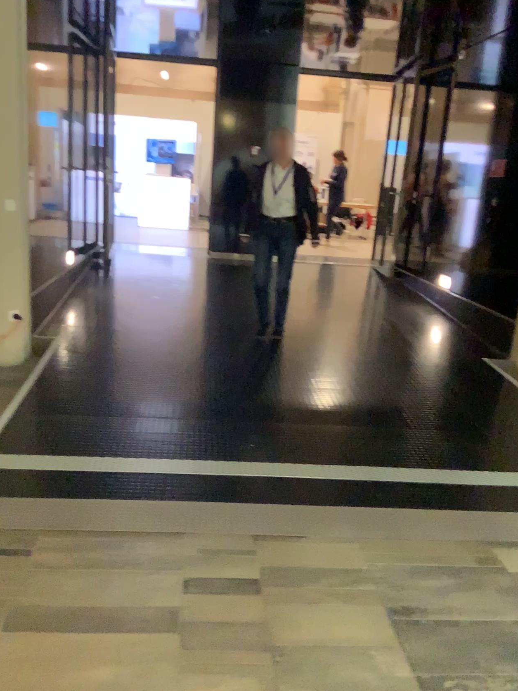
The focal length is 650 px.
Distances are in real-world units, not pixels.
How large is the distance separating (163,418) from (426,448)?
5.19ft

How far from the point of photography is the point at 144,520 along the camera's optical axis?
2.91 m

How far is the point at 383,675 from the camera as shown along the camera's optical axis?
6.83 feet

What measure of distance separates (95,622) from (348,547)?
1133 millimetres

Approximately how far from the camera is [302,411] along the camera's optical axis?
13.9ft

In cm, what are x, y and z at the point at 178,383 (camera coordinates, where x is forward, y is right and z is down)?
(454, -56, 27)

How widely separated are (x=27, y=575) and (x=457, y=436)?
263 cm

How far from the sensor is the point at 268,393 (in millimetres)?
4528

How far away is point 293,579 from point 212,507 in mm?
637

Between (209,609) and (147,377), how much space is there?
8.08 feet

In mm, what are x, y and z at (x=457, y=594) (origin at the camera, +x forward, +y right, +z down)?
(2537, 781, 980)

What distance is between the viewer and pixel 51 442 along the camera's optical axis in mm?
3517

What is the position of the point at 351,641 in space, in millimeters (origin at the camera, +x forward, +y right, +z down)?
(2228, 322, 1024)

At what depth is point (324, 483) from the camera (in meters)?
3.34

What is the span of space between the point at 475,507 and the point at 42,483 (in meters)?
2.14

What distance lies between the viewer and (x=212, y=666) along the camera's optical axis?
206 centimetres

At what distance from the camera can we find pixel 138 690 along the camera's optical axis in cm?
193

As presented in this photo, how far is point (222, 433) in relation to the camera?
12.5ft
